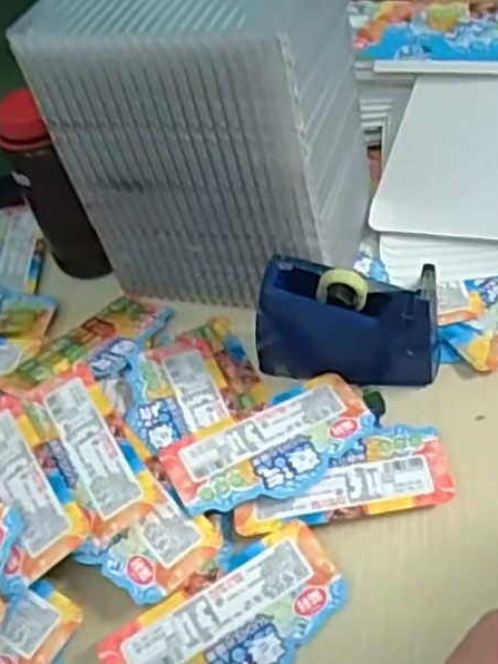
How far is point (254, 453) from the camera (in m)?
0.541
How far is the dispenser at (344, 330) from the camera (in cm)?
58.3
